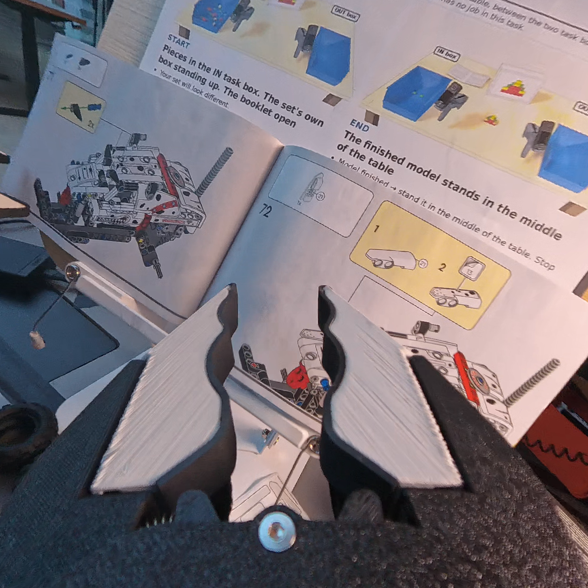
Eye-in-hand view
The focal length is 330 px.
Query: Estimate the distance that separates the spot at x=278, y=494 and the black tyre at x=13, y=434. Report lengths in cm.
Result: approximately 23.8 cm
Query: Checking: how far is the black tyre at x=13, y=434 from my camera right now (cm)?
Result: approximately 25.5 cm
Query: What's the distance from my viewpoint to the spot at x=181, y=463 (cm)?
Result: approximately 6.2 cm
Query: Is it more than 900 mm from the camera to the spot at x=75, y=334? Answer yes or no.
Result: no
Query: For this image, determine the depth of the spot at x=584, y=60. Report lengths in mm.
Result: approximately 171 mm
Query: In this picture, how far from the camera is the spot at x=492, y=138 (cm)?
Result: approximately 17.4 cm
